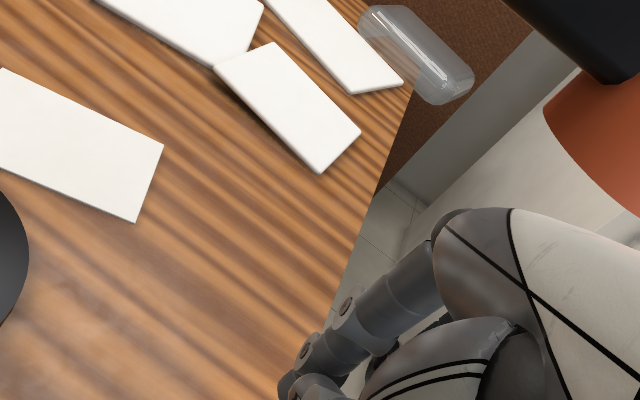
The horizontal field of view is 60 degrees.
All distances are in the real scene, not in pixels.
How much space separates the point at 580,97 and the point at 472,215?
0.144 m

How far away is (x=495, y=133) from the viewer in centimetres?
244.0

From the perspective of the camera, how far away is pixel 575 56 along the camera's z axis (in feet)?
0.741

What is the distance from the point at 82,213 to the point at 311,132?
471 mm

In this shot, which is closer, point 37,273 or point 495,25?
point 37,273

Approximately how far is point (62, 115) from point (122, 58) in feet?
0.632

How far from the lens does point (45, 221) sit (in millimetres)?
598

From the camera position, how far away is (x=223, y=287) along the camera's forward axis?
2.226 ft

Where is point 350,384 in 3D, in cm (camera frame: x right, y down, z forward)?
(9.4, 56.7, 169.8)

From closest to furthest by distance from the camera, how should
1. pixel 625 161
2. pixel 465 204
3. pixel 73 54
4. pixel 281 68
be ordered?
pixel 625 161
pixel 73 54
pixel 281 68
pixel 465 204

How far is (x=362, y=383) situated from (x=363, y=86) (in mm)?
952

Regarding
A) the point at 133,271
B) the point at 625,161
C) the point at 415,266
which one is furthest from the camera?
the point at 133,271

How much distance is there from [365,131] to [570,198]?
587 mm

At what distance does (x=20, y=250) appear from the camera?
1.778 feet

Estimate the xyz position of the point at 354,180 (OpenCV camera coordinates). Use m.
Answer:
(0.063, -0.036, 1.016)

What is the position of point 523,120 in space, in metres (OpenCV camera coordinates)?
(0.754, -0.295, 2.048)

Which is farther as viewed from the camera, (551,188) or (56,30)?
(551,188)

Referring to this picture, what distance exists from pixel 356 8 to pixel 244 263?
1.170 metres

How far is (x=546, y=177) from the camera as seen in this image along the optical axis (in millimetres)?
1574

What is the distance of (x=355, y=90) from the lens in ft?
4.063

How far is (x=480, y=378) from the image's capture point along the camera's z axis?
8.2 centimetres

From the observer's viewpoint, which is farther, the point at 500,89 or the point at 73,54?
the point at 500,89

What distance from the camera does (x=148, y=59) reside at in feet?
2.941
